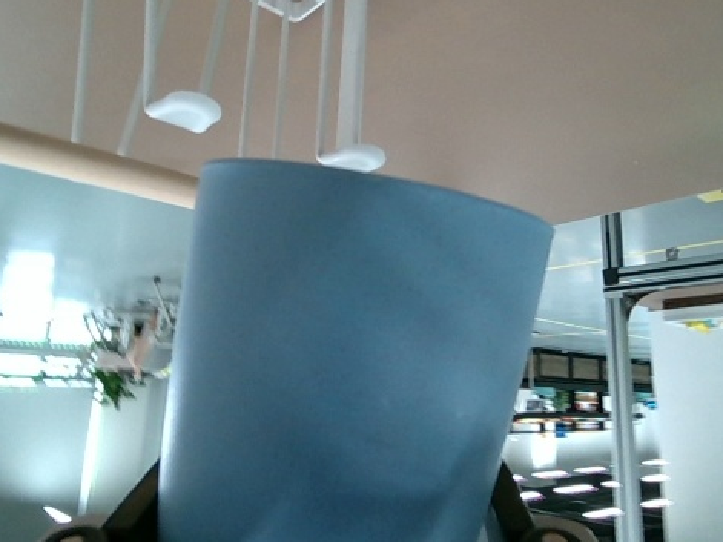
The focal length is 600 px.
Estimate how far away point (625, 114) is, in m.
0.523
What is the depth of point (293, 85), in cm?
48.5
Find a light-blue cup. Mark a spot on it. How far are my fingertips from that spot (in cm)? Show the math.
Where the fingertips would meet: at (332, 468), depth ≈ 16.4 cm
Light-blue cup: at (356, 313), depth ≈ 9.7 cm
Forward = object depth - fingertip depth = 9.7 - 16.4 = -6.7 cm
Right of the fingertips ≈ 0.8 cm
Down from the fingertips ≈ -5.1 cm
Straight-line distance = sqrt(forward^2 + right^2 + down^2) = sqrt((-6.7)^2 + 0.8^2 + (-5.1)^2) = 8.5 cm
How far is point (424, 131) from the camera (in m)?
0.572
